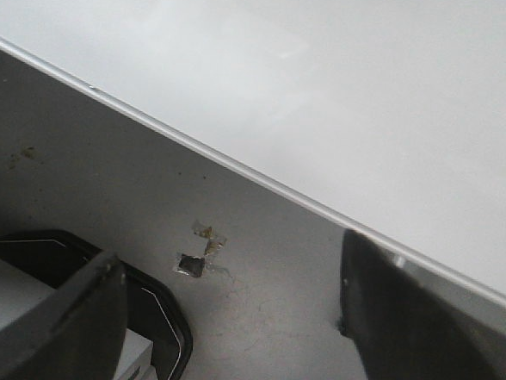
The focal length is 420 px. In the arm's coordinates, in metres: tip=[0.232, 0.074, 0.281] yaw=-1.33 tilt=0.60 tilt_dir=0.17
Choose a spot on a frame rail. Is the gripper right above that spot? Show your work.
Frame rail: pixel (212, 157)
Where the gripper would land: (219, 269)
Offset right in the picture ≈ -0.009 m
Offset up in the picture ≈ 0.125 m
Picture right, in the arm's axes = (cos(yaw), sin(yaw)) = (cos(-1.33), sin(-1.33)) = (0.238, -0.971)
Picture up, in the arm's axes = (-sin(yaw), cos(yaw)) = (0.971, 0.238)
Move = offset right · picture right + offset up · picture up = -0.009 · (0.238, -0.971) + 0.125 · (0.971, 0.238) = (0.119, 0.038) m
New position = tip + move = (0.232, 0.074) + (0.119, 0.038) = (0.351, 0.112) m
Length of the move = √(0.119² + 0.038²) = 0.125 m
Lined up (within 0.02 m)? 0.125 ≥ 0.02, so no
